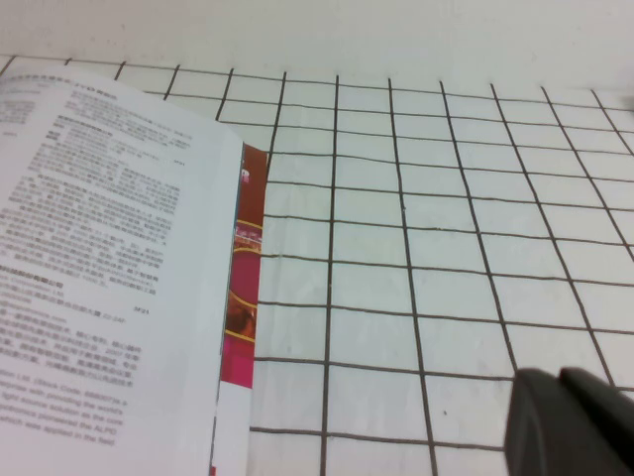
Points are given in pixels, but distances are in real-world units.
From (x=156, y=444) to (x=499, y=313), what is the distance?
7.77 inches

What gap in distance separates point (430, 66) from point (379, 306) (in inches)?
11.96

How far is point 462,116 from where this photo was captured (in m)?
0.514

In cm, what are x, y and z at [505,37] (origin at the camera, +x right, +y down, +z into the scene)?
(17.2, -19.2, 53.2)

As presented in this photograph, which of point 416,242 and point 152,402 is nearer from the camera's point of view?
point 152,402

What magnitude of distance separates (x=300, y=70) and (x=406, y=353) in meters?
0.334

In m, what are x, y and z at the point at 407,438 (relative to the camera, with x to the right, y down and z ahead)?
(0.043, 0.084, 0.270)

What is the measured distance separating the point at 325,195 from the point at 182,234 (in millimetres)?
112

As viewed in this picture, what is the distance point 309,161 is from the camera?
44.4cm

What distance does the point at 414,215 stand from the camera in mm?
401

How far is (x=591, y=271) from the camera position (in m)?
0.369

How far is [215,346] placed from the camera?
28.3cm

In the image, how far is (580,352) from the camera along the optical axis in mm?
318

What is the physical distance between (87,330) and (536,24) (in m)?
0.453

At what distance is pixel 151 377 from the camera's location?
268 mm

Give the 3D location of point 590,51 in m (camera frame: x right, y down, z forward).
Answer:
(0.251, -0.183, 0.541)

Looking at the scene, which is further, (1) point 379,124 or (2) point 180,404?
(1) point 379,124

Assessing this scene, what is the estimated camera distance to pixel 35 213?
0.989 feet

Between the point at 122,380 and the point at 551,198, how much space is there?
0.317m

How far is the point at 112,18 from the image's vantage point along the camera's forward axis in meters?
0.522

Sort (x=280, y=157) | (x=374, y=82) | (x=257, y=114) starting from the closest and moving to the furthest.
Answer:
1. (x=280, y=157)
2. (x=257, y=114)
3. (x=374, y=82)

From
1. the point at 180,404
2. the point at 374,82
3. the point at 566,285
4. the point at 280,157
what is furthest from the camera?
the point at 374,82

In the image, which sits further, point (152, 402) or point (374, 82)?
point (374, 82)
